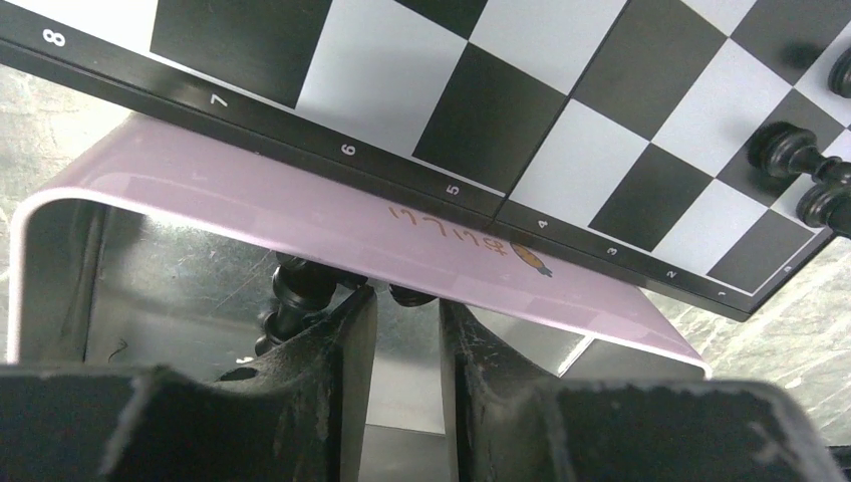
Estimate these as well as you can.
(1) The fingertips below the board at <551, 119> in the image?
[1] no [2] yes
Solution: [2]
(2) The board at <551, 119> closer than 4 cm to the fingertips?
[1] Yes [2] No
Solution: [2]
